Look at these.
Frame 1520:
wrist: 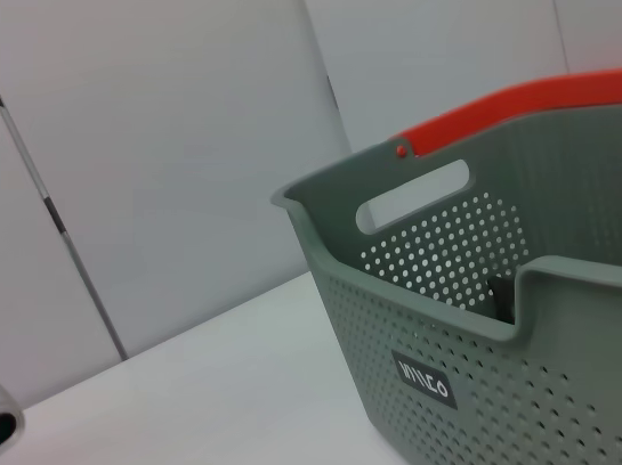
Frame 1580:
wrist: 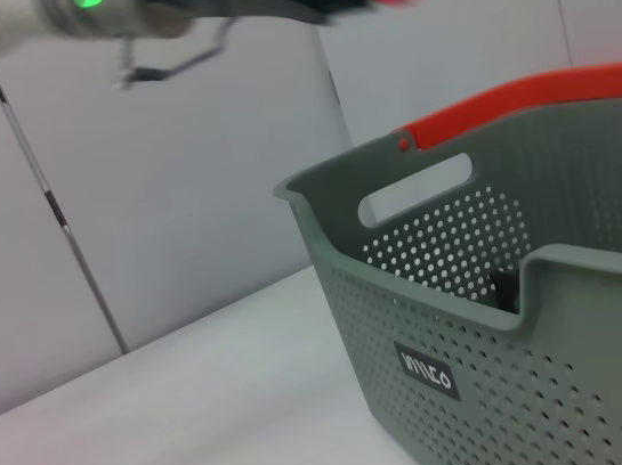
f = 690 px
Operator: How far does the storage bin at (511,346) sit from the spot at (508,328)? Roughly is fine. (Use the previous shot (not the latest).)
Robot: It comes to 9 millimeters.
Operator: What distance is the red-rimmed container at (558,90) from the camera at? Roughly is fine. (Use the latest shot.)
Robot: The camera is 542 millimeters from the red-rimmed container at (558,90).
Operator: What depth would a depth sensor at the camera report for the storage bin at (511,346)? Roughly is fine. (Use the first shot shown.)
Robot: Close to 280 millimeters.
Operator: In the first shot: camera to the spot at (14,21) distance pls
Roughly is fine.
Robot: That's 760 millimeters.
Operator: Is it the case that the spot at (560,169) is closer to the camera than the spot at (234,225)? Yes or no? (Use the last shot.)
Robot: Yes
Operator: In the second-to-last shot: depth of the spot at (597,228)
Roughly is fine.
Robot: Close to 554 millimeters.
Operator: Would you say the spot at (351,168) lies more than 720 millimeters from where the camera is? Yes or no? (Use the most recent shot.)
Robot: No
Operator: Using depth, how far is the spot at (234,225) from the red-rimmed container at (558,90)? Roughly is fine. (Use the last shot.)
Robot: Approximately 469 millimeters.
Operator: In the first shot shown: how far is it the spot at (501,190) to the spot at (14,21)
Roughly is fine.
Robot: Looks like 542 millimeters.
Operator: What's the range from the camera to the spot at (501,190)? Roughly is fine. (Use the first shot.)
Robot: Maybe 579 millimeters.
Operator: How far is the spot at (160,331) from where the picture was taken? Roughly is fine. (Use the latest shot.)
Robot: It's 883 millimeters away.
